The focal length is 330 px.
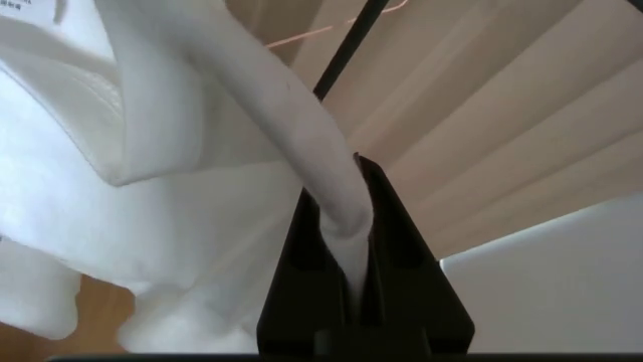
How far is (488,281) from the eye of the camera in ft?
4.426

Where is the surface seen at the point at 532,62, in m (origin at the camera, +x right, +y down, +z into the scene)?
(0.461, -0.253, 0.683)

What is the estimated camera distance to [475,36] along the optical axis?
65.2 centimetres

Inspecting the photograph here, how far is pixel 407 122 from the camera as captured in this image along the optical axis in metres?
0.884

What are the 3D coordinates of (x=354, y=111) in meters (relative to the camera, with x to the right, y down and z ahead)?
(0.099, -0.190, 0.882)

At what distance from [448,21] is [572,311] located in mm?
1033

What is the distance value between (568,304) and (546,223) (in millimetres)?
291

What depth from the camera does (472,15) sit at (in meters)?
0.619

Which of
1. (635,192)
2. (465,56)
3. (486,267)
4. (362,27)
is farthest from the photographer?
(486,267)

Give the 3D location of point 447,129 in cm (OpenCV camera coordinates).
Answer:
(35.6, -14.2, 88.5)

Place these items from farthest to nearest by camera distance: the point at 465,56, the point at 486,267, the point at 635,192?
the point at 486,267
the point at 635,192
the point at 465,56

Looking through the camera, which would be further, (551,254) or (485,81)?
(551,254)

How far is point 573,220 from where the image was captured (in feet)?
3.718

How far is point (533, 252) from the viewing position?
1220mm

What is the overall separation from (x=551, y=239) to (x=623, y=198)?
254 millimetres

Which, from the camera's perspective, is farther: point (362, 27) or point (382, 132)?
point (382, 132)

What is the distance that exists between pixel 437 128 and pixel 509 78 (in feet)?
0.696

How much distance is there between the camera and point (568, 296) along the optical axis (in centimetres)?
107.5

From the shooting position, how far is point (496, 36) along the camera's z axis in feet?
2.118

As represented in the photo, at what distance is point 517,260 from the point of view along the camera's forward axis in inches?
49.81

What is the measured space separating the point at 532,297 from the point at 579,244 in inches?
9.74

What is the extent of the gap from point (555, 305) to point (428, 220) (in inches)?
19.95

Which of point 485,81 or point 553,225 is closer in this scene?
point 485,81
